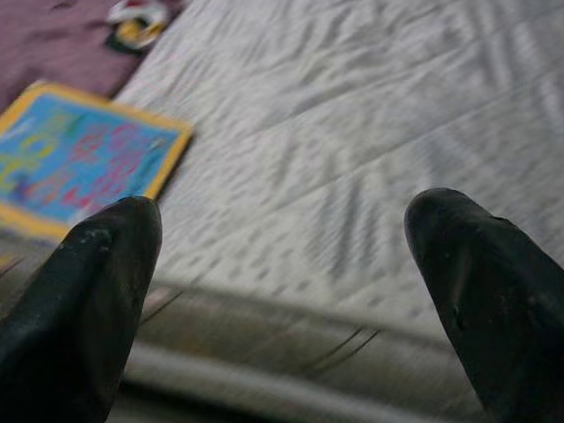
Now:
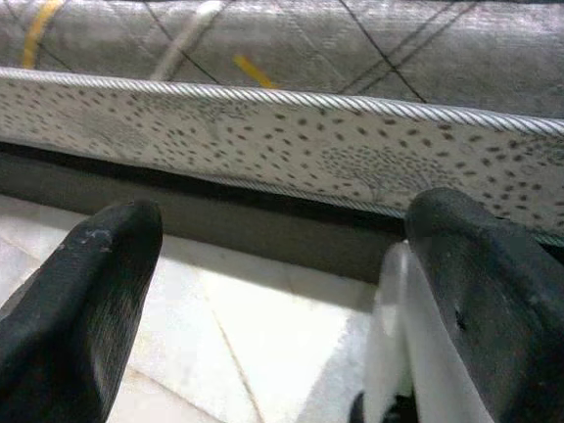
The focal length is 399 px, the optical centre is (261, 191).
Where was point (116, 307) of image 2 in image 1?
on the gripper
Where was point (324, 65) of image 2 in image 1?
[255, 364]
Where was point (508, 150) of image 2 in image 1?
out of view
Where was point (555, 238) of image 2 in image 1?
out of view
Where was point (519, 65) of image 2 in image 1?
[395, 389]
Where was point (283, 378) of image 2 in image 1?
out of view
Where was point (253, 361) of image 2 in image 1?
out of view
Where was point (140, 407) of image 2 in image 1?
out of view
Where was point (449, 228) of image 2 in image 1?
on the gripper
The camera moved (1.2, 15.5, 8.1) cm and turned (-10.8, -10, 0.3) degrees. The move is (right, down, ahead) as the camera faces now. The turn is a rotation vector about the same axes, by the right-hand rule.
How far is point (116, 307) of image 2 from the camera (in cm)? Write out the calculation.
In image 1: it moves with the camera, so can't triangulate
Depth by eye ≈ 7.0 cm
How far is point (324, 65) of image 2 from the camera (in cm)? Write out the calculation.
In image 1: (255, 364)
Lens distortion: small
With the camera's turn undone = (255, 364) rotated by (10.8, 10, -0.3) degrees = (324, 282)
Disparity in y = 282 - 65 = 217 px
Pixels from centre = 282 - 191 = 91 px
Depth = (focal length * move down - pixels from centre * move ahead) / disparity = (399 * 15.5 - 91 * 8.1) / 217 = (6184.5 - 737.1) / 217 = 5447.4 / 217 = 25.1 cm
